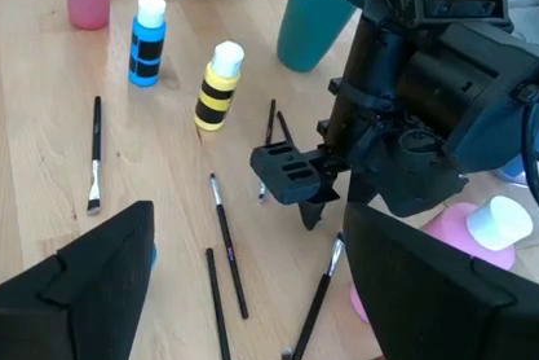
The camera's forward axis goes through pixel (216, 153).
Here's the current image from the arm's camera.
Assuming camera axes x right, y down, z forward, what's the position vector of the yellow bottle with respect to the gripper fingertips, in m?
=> (-0.002, -0.087, 0.283)
